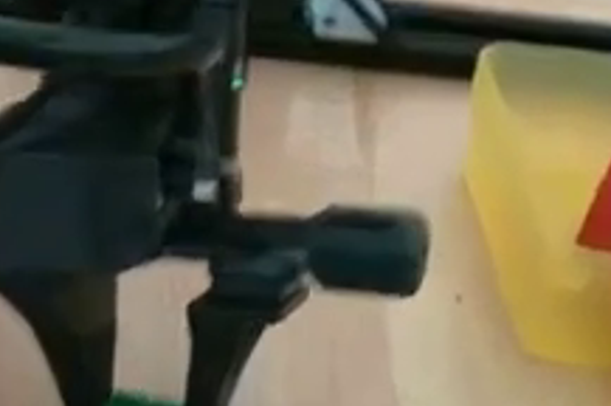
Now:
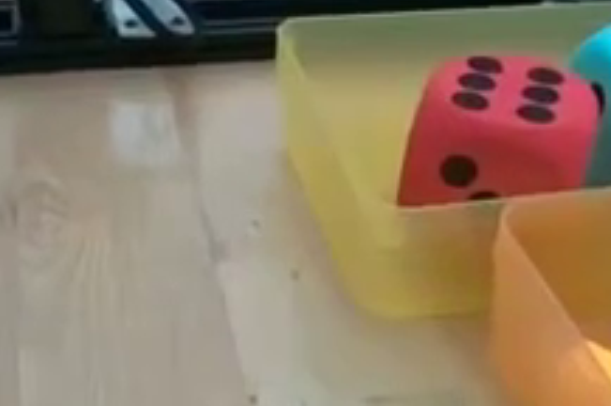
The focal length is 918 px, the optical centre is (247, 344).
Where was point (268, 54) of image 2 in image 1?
[460, 74]
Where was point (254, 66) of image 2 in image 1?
[439, 83]
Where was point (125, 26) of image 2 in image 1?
[322, 24]
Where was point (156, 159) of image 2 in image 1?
[331, 159]
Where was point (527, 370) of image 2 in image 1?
out of view
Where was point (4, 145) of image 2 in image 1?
hidden
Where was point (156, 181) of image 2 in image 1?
[331, 181]
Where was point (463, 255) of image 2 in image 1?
out of view
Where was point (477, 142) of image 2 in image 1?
out of view
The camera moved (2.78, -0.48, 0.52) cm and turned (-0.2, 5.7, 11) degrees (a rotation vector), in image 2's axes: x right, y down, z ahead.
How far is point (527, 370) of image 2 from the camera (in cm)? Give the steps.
In image 1: out of view, so can't triangulate
Depth ≈ 36.0 cm
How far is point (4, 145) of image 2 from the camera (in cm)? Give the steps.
In image 1: hidden, so can't triangulate
Depth ≈ 51.6 cm
